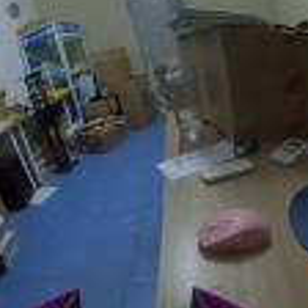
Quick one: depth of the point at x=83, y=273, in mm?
Looks like 1174 mm.
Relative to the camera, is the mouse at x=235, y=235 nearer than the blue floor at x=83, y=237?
yes
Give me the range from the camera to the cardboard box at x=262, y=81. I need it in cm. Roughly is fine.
54 cm or so.
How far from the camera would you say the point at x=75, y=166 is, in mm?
Roughly 2575 mm.
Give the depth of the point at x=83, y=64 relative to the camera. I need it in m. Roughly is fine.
Approximately 3.59 m.
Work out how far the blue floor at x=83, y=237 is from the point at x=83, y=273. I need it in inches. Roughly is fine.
Roughly 12 in.
